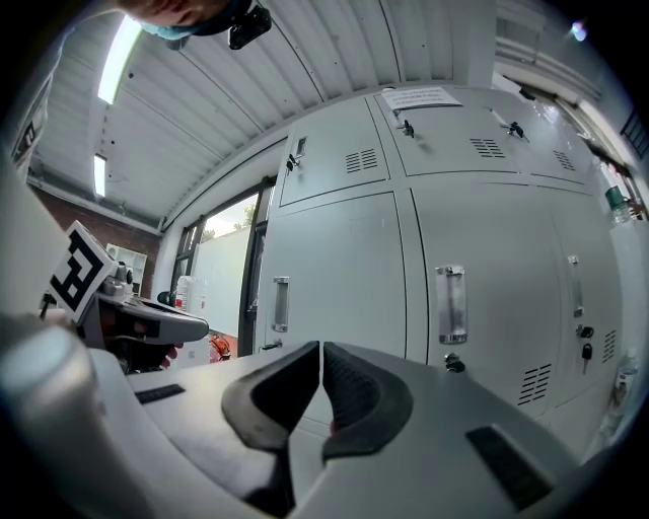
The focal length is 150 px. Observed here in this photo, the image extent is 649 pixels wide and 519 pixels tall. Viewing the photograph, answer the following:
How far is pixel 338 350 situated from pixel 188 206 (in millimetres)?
3269

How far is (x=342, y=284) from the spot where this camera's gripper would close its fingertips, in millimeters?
145

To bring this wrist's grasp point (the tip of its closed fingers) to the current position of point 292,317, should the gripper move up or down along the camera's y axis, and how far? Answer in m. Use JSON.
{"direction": "down", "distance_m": 0.043}

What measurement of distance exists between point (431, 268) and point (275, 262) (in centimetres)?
28.6

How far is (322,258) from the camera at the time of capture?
270mm

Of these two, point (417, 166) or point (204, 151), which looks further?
point (204, 151)

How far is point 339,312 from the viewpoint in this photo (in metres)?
0.235

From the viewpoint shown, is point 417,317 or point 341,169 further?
point 341,169

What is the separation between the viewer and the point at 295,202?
33.7cm

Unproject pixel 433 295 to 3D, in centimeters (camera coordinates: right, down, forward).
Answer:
(15.2, 4.2, 18.5)

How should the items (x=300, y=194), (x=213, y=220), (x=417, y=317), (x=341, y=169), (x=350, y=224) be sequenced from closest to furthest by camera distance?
(x=417, y=317) < (x=350, y=224) < (x=341, y=169) < (x=300, y=194) < (x=213, y=220)

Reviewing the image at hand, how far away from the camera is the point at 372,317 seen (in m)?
0.213

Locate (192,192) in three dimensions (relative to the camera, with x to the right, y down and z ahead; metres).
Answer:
(-2.094, -1.160, 1.847)

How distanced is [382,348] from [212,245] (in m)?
2.447

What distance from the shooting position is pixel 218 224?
1.983 meters

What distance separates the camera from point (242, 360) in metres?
0.069

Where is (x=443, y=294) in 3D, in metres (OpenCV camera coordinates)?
(0.165, 0.041, 0.179)

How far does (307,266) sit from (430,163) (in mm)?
307

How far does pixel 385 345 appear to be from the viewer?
0.642 feet

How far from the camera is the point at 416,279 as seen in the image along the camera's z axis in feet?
0.657

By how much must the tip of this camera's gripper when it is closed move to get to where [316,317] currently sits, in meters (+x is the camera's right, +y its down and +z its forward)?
(-0.005, 0.035, 0.142)

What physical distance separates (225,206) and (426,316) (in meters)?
2.584

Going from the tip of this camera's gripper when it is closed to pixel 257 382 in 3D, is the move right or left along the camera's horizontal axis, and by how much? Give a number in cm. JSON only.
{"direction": "left", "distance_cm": 2.2}

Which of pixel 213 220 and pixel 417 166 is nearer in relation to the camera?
pixel 417 166

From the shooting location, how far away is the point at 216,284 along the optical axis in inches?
66.28

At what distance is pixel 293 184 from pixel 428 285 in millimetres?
362

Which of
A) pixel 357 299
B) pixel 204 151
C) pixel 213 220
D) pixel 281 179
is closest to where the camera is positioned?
pixel 357 299
